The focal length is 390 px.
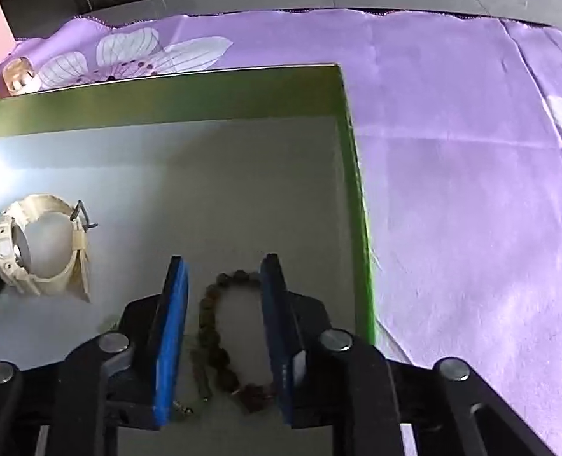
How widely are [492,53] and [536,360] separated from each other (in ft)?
0.929

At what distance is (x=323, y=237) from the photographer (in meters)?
0.217

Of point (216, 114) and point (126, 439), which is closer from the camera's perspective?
point (126, 439)

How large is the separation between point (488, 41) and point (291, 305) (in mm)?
372

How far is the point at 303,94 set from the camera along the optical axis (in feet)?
0.663

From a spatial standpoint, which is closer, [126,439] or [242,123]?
[126,439]

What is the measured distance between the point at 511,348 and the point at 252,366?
134mm

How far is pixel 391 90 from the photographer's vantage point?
286 mm

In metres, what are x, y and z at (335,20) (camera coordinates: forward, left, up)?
(0.350, -0.060, 0.204)

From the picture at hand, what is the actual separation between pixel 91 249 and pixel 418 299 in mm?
189

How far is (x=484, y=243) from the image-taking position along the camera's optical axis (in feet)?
0.685

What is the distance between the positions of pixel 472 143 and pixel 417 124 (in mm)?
43

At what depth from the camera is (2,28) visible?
0.358 metres

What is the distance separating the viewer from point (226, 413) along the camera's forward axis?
0.167 m

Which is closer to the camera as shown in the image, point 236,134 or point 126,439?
point 126,439

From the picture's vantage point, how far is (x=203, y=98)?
0.676ft

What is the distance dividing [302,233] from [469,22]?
31.6 cm

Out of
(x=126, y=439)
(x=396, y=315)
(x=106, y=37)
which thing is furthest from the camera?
(x=106, y=37)

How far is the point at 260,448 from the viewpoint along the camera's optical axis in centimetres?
15.7

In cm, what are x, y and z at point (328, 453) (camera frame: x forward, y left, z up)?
(15.4, -2.4, -10.1)

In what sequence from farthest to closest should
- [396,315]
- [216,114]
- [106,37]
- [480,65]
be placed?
[106,37] → [480,65] → [216,114] → [396,315]

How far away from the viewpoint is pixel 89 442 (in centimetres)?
4.6

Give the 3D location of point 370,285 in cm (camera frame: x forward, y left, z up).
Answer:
(12.2, -2.9, -1.9)
